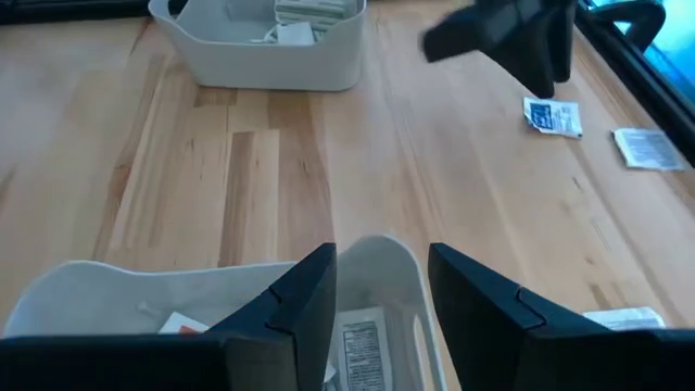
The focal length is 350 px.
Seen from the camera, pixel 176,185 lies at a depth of 30.3 cm.
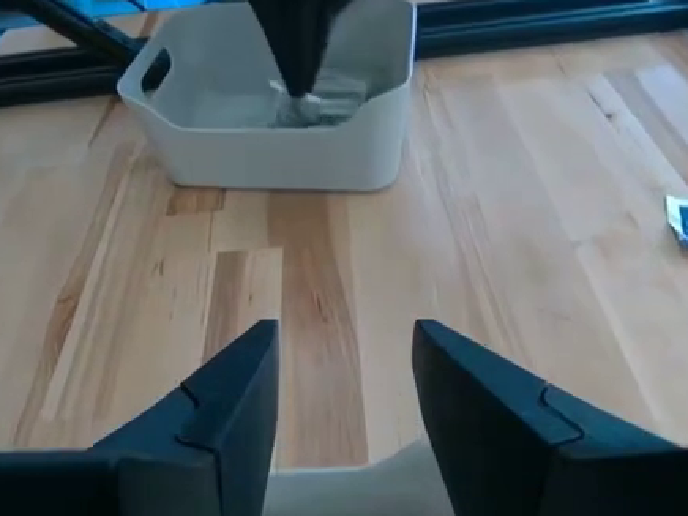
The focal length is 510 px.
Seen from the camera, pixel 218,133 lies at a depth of 33.0 cm.
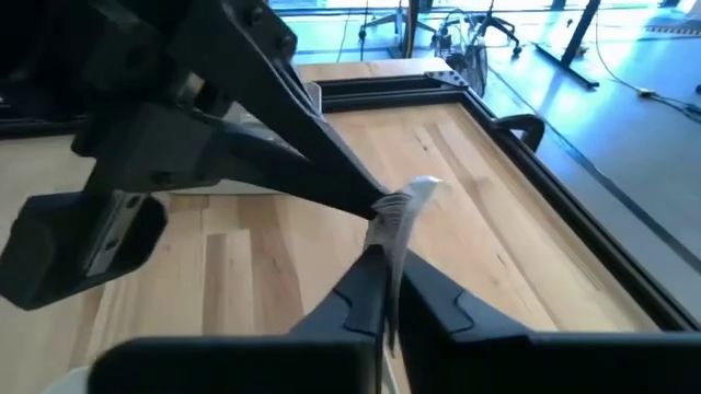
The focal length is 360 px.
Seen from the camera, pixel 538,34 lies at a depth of 326.1 cm.
